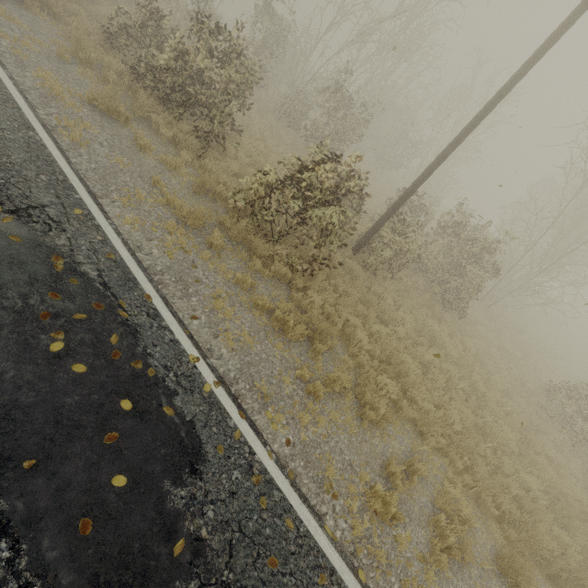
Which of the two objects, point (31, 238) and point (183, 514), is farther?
point (31, 238)

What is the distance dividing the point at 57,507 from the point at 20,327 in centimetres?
209

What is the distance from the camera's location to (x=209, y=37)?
30.0 feet

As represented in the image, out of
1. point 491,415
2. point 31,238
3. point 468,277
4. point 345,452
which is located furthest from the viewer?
point 468,277

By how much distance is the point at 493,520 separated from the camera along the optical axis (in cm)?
650

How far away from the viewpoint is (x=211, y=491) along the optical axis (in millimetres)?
3596

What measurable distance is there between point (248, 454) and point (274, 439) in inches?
23.8

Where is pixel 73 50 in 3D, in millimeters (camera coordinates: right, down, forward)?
(-6829, -7542, 9125)

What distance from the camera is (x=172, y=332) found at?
4750mm

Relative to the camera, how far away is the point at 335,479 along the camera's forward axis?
16.0 feet

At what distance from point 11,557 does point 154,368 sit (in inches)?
82.6

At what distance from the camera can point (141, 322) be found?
14.8ft

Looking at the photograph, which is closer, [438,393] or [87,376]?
[87,376]

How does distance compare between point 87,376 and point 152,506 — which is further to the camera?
point 87,376

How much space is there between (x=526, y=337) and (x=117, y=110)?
22.0m

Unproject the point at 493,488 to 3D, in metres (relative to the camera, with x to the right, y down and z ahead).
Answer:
(4.46, 4.33, 6.55)

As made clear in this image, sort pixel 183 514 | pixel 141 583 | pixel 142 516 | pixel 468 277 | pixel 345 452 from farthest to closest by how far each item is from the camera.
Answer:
pixel 468 277 → pixel 345 452 → pixel 183 514 → pixel 142 516 → pixel 141 583

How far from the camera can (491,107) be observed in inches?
305

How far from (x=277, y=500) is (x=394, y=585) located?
226 cm

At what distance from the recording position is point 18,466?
2807 millimetres

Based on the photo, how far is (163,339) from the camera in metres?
4.57

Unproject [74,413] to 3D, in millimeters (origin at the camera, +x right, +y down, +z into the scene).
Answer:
(-2470, 1352, 3314)

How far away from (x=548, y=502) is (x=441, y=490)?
4.14 m
